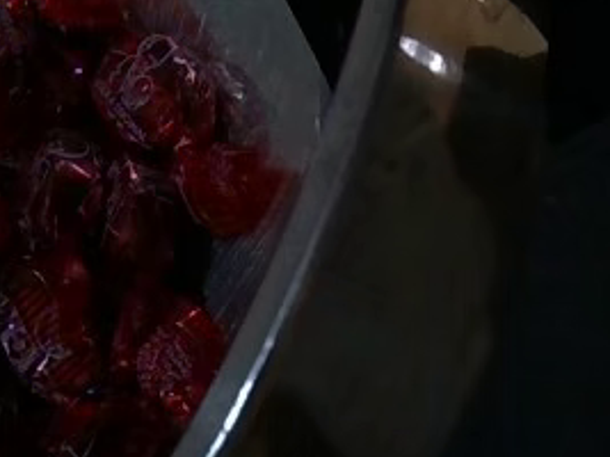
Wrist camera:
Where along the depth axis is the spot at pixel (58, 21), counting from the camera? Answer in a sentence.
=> Relative to the camera, the spot at pixel (58, 21) sits at a depth of 16.9 centimeters.
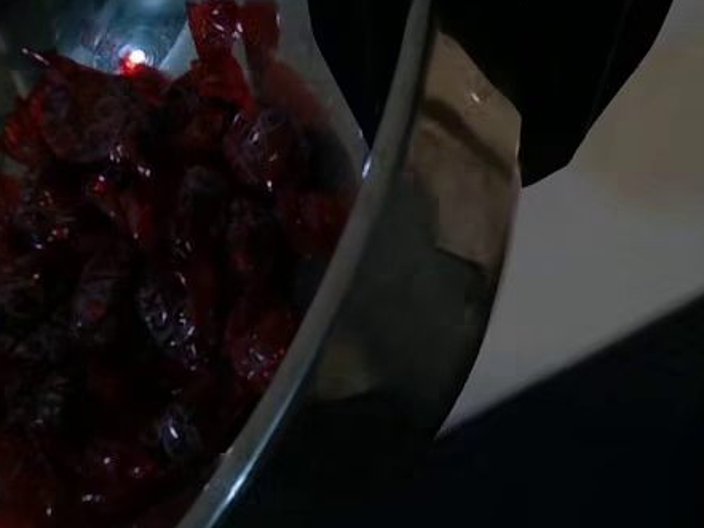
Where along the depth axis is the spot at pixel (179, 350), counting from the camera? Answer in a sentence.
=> Relative to the camera, the spot at pixel (179, 350) sits at a depth of 14.1 centimeters.
